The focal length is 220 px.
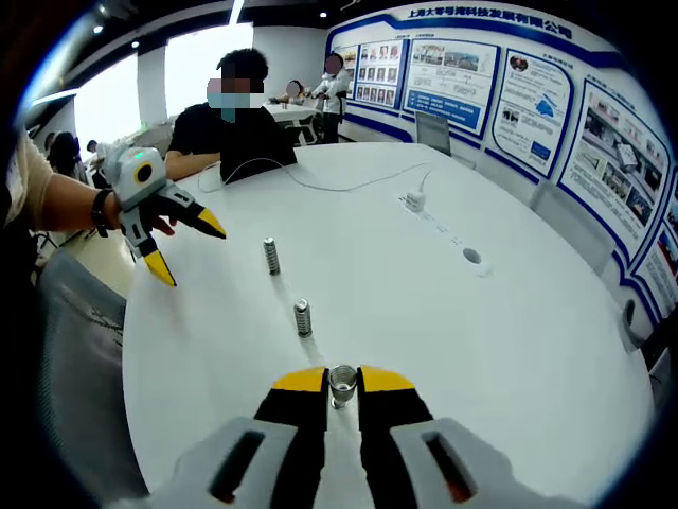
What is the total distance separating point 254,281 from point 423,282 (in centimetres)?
24.0

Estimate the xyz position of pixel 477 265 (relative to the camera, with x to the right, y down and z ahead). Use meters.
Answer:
(0.242, 0.006, 0.350)

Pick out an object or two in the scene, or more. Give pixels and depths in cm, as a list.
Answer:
- seated person (238, 121): 63.2 cm

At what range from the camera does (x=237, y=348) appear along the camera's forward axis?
0.22 meters

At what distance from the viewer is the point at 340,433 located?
0.17m

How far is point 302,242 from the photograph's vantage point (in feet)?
1.17

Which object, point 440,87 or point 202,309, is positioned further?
point 440,87

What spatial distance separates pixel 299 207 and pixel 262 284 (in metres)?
0.20

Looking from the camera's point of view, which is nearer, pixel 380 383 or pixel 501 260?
pixel 380 383

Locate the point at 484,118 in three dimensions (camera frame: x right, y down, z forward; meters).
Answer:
(1.300, -1.321, 1.419)

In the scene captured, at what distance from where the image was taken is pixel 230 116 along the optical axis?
59.6 cm

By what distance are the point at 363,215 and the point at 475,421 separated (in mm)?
386

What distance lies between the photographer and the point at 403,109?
2236 millimetres

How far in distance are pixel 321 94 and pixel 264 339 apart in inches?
97.12

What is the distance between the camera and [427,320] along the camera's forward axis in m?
0.27

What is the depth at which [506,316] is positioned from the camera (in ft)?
0.89

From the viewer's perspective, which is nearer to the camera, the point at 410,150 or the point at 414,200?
the point at 414,200

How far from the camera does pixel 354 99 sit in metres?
2.93
